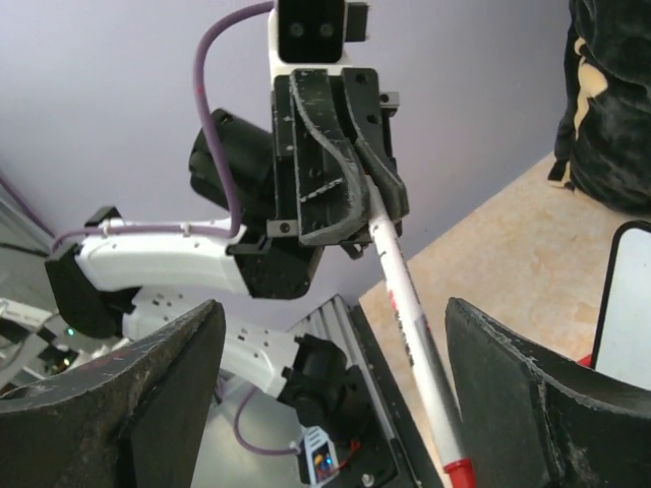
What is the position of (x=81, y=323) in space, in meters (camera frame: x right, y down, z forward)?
(-0.265, 0.087, 0.490)

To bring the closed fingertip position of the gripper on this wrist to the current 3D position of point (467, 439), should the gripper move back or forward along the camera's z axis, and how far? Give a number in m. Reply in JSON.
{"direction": "back", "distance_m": 0.029}

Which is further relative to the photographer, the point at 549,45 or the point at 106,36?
the point at 549,45

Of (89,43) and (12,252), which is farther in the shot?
(12,252)

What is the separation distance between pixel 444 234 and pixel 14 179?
69.5 centimetres

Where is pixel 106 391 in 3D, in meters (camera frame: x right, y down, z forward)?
(-0.036, 0.025, 0.074)

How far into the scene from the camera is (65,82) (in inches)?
24.91

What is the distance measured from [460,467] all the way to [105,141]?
2.297 ft

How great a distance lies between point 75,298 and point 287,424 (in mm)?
364

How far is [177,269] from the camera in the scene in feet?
1.392

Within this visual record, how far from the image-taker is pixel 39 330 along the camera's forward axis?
0.718 m

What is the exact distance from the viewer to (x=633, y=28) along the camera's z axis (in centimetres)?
40.6

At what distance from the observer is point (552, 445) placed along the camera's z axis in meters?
0.071

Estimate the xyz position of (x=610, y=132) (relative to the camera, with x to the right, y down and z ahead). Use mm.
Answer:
(323, -126, 478)

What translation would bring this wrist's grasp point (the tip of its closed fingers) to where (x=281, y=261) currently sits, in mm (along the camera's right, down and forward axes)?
(-40, -7, 217)

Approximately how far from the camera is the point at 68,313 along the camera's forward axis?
483mm

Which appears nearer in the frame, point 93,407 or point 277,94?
point 93,407

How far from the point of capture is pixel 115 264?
17.33 inches

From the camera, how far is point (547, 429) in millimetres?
73

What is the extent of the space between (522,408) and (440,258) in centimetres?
67.7

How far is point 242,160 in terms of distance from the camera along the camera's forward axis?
1.072ft

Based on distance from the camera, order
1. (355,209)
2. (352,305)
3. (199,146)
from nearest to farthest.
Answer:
1. (355,209)
2. (199,146)
3. (352,305)

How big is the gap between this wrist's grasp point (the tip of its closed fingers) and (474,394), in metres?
0.053

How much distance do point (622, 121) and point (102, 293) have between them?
0.588 metres

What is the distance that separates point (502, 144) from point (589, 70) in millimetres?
279

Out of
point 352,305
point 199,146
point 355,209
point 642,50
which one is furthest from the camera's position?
point 352,305

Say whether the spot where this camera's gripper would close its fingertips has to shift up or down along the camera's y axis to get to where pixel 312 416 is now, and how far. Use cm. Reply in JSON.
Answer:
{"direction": "down", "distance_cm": 18.2}
